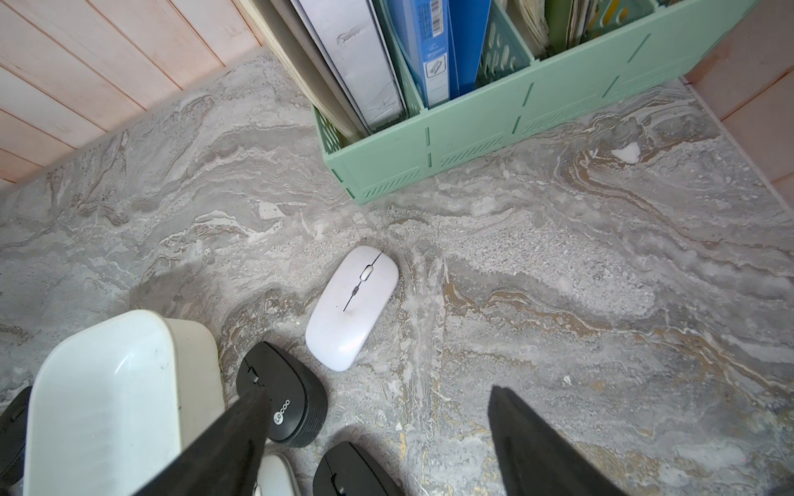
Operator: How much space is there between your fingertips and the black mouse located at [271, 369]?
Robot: 20.0cm
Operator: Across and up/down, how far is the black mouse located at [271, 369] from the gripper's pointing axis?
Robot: left: 10.3cm, then down: 12.3cm
